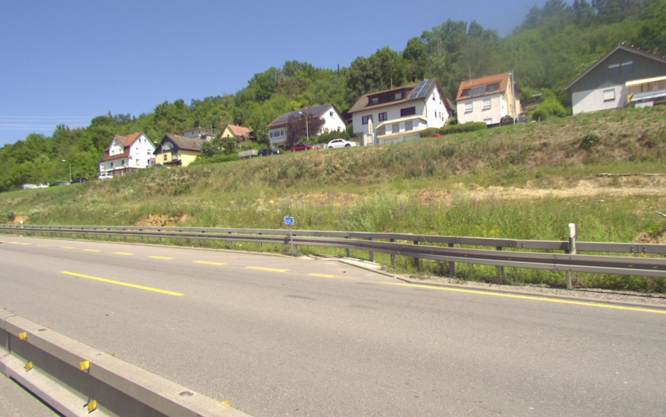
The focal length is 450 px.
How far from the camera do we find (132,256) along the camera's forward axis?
17517 millimetres

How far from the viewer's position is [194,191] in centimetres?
5759

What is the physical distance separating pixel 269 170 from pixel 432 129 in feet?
75.6

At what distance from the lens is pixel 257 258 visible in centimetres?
1649

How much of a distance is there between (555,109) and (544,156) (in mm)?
35070

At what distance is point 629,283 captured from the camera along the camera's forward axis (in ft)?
27.0

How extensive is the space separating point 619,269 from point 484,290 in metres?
2.21

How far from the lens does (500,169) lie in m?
38.8

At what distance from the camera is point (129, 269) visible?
512 inches

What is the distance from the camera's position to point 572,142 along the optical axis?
37486 mm

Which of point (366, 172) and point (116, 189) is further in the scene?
point (116, 189)

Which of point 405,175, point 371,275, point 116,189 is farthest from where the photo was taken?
point 116,189

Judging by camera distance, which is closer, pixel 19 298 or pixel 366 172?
pixel 19 298

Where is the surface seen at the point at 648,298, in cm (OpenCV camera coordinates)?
(512, 142, 754)

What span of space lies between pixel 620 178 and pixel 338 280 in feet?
95.3

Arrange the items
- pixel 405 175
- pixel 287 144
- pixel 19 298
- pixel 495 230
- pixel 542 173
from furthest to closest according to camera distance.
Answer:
pixel 287 144, pixel 405 175, pixel 542 173, pixel 495 230, pixel 19 298

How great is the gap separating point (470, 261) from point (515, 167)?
30.5 meters

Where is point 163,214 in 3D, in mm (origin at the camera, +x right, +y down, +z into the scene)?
(-13134, 458, 34354)

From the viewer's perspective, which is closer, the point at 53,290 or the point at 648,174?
the point at 53,290

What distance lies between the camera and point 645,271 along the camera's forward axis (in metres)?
7.66

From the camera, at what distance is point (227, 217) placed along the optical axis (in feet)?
93.4

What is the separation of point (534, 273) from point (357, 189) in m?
34.6

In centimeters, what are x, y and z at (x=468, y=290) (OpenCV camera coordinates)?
(258, 152, 871)
